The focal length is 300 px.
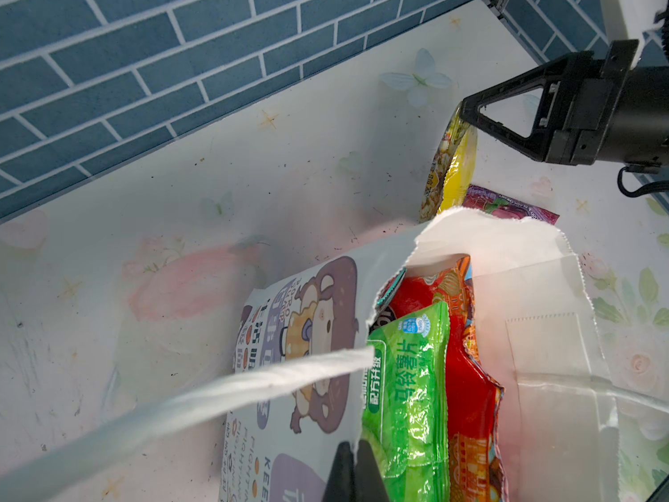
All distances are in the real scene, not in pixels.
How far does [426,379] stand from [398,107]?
0.424 meters

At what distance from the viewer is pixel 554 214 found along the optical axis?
1.443ft

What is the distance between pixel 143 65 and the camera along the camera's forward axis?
38.3 cm

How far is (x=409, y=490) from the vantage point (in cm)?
16.9

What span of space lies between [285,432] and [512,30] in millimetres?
786

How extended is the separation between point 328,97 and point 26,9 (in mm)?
324

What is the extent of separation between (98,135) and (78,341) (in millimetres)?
243

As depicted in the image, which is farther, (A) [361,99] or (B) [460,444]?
(A) [361,99]

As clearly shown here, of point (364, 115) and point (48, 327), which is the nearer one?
point (48, 327)

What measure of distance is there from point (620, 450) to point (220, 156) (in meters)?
0.648

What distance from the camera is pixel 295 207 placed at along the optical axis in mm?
429

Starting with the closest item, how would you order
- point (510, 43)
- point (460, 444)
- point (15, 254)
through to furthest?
point (460, 444), point (15, 254), point (510, 43)

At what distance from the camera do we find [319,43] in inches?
19.51

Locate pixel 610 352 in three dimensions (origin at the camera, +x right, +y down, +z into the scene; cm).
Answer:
(38.1, 13.0, 37.7)

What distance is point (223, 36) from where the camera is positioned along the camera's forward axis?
16.04 inches

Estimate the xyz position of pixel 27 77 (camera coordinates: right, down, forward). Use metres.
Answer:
(-0.303, -0.160, 0.335)

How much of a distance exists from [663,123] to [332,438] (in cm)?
26.8

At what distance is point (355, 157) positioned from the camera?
1.509 feet

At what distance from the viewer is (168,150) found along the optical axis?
0.450m

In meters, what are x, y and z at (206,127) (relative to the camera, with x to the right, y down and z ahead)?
(-0.186, -0.164, 0.465)

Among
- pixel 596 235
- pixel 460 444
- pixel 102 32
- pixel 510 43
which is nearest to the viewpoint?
pixel 460 444

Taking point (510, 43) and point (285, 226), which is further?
point (510, 43)

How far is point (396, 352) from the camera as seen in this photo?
0.636 ft
